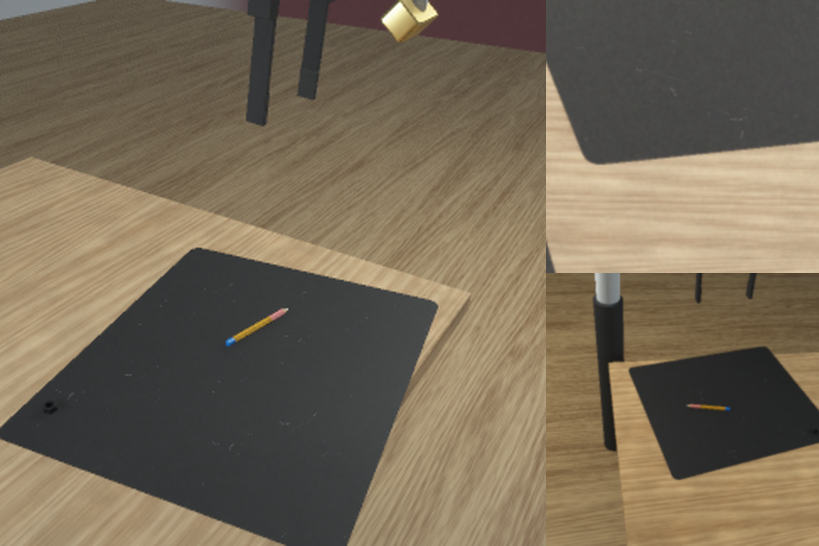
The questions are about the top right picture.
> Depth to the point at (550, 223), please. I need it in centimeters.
52.8 cm.
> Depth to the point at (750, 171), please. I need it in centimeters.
47.4 cm.
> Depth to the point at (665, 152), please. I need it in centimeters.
46.3 cm.
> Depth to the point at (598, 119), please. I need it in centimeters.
44.4 cm.
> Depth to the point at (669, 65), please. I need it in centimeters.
40.8 cm.
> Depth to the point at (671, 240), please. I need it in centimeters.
53.8 cm.
